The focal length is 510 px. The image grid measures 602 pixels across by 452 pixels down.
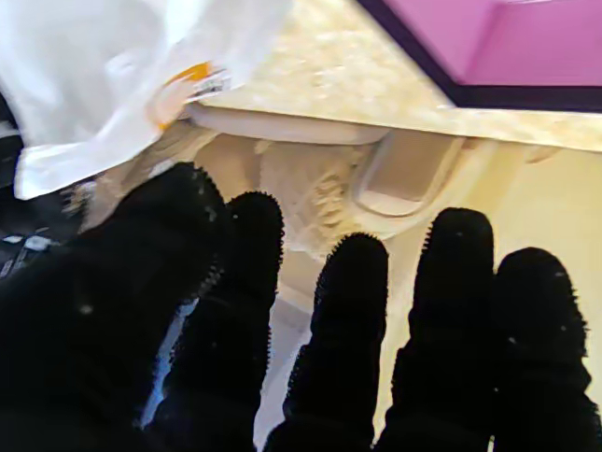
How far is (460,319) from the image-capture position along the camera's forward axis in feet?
0.36

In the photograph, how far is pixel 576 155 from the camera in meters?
0.49

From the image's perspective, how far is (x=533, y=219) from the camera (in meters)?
0.50

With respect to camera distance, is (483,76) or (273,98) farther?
(273,98)

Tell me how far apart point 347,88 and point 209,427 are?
52.1 cm

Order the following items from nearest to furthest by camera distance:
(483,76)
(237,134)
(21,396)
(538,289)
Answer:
(21,396) < (538,289) < (483,76) < (237,134)

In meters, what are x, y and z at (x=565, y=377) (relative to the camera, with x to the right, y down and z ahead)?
(0.054, 0.031, 0.105)

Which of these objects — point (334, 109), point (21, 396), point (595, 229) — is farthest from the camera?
point (334, 109)

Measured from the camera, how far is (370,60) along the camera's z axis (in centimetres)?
49.9

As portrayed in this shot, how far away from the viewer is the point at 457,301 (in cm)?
11.2

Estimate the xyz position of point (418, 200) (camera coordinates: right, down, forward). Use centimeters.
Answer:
(13.1, -2.8, 58.2)

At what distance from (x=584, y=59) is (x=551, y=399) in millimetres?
237

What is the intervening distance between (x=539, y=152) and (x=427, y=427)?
1.570 feet

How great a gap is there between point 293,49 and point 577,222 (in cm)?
32.6

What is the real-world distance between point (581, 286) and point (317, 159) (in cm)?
36.5

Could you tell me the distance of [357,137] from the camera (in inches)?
26.91

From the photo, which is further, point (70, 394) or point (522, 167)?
point (522, 167)

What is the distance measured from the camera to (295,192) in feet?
2.28

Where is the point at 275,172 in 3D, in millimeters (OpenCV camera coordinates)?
(-38, -77, 750)

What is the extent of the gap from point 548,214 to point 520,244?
0.121 feet

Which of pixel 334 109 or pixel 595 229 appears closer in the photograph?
pixel 595 229

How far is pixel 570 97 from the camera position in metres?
0.28

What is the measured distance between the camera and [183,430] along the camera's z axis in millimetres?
108
